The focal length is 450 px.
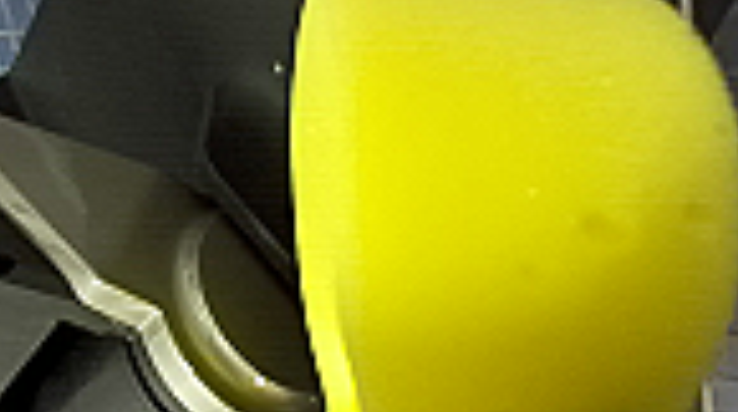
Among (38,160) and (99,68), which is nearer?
(38,160)

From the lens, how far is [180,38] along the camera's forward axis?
0.841ft

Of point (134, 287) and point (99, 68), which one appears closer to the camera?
point (134, 287)

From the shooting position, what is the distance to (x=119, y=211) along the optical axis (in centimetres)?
18.7

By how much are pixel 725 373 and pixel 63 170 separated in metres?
0.634

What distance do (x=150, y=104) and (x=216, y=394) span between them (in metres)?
0.216

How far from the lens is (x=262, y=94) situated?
0.237 m

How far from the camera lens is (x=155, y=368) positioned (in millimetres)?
172

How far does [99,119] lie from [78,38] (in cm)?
6.9

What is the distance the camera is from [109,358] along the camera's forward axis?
0.186 metres

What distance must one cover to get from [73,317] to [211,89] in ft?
0.451

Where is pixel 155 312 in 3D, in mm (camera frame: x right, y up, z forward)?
(-82, -41, 167)

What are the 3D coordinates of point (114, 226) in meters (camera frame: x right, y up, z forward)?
(-0.105, -0.008, 0.180)

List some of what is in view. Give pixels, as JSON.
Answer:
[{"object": "sponge", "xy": [516, 206]}]

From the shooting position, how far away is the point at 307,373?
0.617 feet

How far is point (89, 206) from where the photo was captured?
18.1 centimetres

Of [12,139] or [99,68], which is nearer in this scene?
[12,139]

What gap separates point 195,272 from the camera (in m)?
0.182
